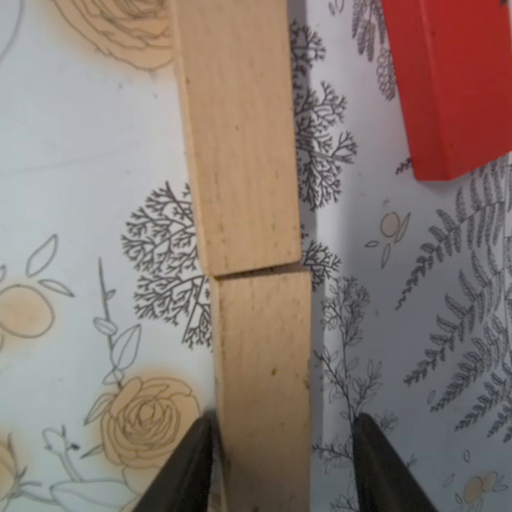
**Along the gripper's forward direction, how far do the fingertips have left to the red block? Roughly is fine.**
Approximately 4 centimeters.

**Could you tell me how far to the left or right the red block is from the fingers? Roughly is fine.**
5 centimeters right.

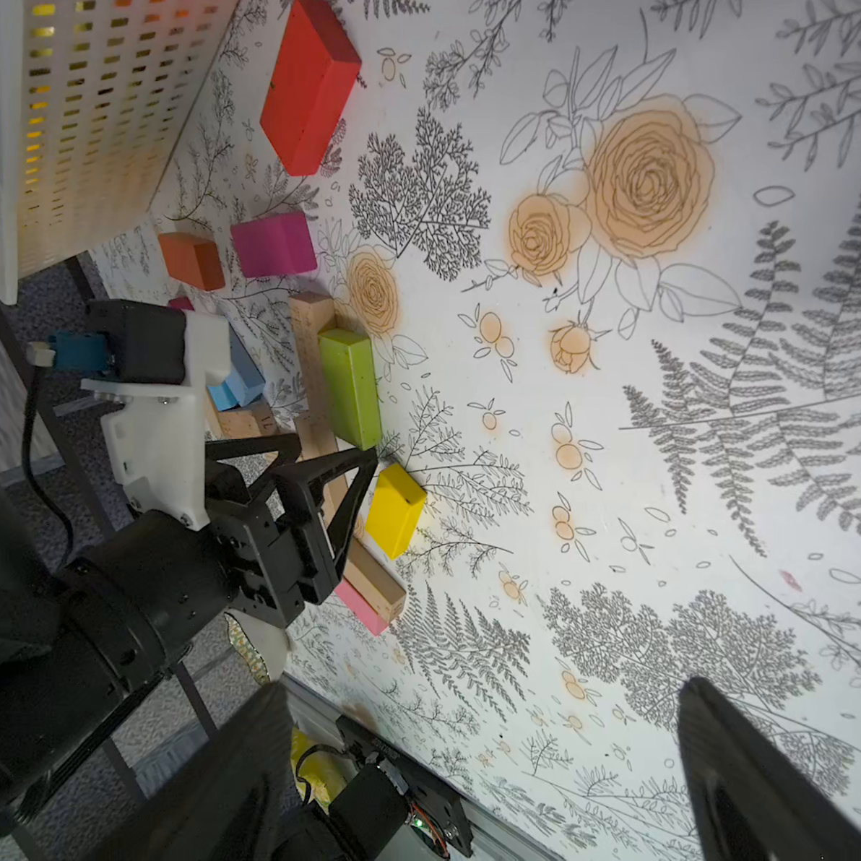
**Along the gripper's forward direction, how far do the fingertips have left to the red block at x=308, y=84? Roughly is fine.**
Approximately 18 centimeters.

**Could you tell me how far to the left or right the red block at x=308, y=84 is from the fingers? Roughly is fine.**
7 centimeters left.

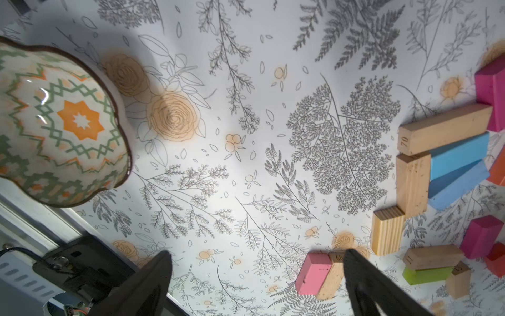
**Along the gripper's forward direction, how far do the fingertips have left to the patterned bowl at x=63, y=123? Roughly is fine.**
Approximately 7 centimeters.

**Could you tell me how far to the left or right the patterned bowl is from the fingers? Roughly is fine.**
14 centimeters left.

